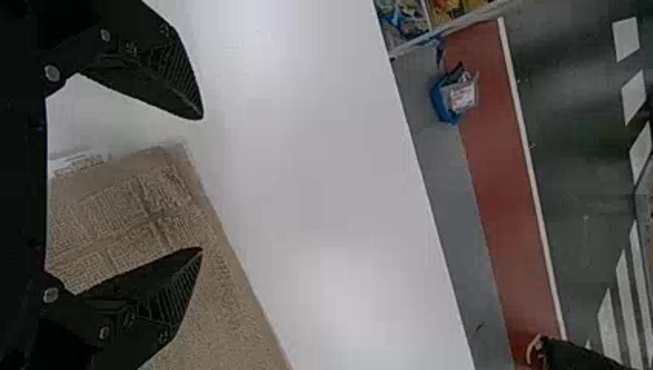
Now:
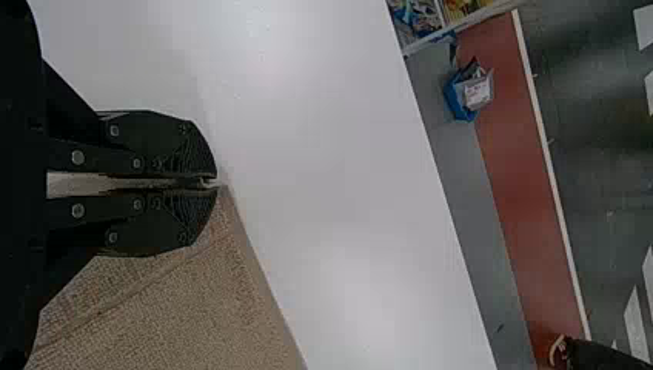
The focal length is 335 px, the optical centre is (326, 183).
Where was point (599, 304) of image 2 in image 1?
[575, 304]
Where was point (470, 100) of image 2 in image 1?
[455, 104]
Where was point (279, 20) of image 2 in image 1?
[271, 15]
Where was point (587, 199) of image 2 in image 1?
[565, 203]
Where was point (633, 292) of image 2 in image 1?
[607, 292]
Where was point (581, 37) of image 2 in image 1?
[562, 47]
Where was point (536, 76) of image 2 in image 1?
[519, 82]
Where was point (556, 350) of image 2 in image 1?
[533, 349]
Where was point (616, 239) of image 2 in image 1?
[592, 242]
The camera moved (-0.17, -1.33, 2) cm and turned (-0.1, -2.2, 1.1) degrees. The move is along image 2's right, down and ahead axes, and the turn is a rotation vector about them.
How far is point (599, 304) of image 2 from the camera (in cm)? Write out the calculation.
Same point in image 1: (575, 304)
Lens distortion: small
With the camera's turn undone = (575, 304) rotated by (0.1, 2.2, -1.1) degrees = (598, 302)
Disparity in y = 302 − 304 = -2 px, too small to triangulate
Depth by eye ≈ 293.8 cm
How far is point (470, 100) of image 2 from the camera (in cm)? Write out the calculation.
Same point in image 1: (455, 104)
Lens distortion: small
With the camera's turn undone = (455, 104) rotated by (0.1, 2.2, -1.1) degrees = (468, 100)
Disparity in x = 468 − 470 = -2 px, too small to triangulate
Depth by eye ≈ 170.8 cm
